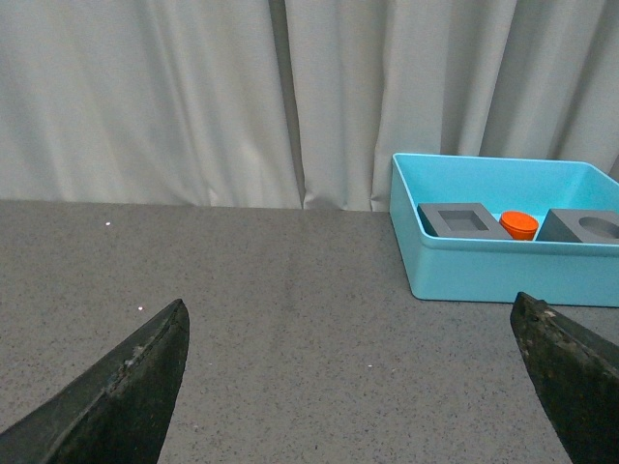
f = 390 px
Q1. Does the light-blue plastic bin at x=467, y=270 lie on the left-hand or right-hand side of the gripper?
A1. Right.

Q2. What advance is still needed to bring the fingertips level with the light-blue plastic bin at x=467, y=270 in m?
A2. Around 0.293 m.

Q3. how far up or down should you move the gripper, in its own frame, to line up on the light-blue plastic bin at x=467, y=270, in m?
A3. Down 0.191 m.

